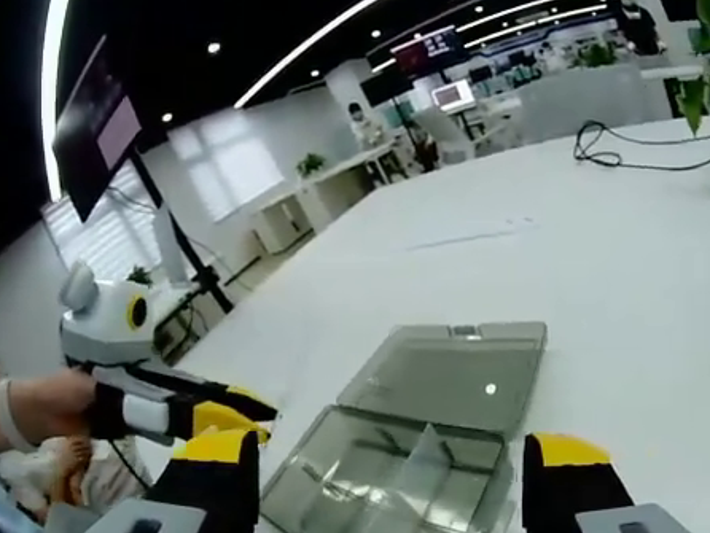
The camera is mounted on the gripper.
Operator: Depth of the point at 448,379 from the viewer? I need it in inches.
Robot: The distance between the lens and the point at 448,379 is 10.1 inches.
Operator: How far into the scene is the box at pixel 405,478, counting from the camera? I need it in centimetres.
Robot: Relative to the camera, the box at pixel 405,478 sits at a depth of 17.5 centimetres.
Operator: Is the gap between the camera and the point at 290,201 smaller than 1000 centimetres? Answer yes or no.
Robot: Yes
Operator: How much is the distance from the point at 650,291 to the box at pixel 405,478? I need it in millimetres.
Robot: From the point at 650,291 to the box at pixel 405,478 it is 278 millimetres.
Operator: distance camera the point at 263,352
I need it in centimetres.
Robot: The camera sees the point at 263,352 at a depth of 53.8 centimetres.
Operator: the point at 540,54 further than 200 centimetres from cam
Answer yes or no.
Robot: Yes
